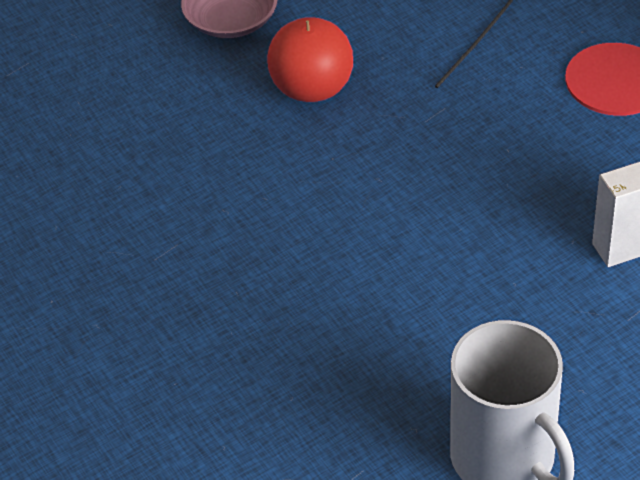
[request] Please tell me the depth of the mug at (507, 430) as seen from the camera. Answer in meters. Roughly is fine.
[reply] ~1.2 meters
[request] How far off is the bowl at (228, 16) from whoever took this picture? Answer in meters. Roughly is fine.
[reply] ~1.7 meters
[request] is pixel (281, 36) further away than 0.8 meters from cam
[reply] Yes
